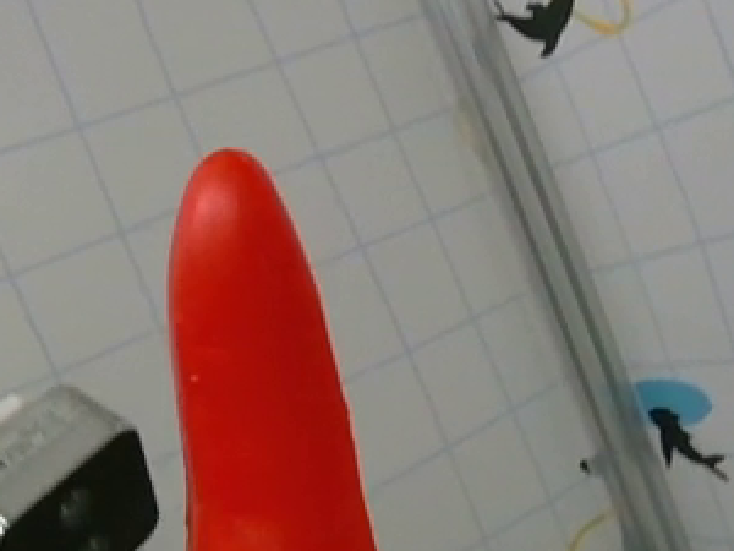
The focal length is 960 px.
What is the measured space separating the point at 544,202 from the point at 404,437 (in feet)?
0.728

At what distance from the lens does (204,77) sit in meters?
0.695

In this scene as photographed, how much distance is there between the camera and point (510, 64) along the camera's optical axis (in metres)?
0.799

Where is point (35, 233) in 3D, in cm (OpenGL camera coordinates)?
(-21.9, 2.8, -61.8)

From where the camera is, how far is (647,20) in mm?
685

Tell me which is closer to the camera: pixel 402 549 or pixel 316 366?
pixel 316 366

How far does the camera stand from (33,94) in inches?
24.84

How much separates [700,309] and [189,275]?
27.33 inches

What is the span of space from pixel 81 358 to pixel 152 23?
0.796ft

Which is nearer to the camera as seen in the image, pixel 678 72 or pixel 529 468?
pixel 678 72

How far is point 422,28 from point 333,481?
29.19 inches

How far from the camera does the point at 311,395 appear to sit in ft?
0.287

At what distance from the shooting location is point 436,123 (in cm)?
78.9

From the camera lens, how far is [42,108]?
633 millimetres

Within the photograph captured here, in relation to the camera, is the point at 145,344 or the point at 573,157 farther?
the point at 573,157

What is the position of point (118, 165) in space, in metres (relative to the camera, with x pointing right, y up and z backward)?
(-0.171, 0.075, -0.654)

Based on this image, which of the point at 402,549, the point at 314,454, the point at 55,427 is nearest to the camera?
the point at 314,454

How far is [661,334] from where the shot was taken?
76.8 cm

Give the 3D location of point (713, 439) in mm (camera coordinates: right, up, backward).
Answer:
(267, -128, -762)

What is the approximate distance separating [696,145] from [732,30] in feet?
0.267

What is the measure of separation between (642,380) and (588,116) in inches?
8.59

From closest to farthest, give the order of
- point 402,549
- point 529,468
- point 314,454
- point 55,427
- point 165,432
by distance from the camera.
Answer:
1. point 314,454
2. point 55,427
3. point 165,432
4. point 402,549
5. point 529,468

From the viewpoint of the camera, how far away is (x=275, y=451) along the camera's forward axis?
3.34 inches
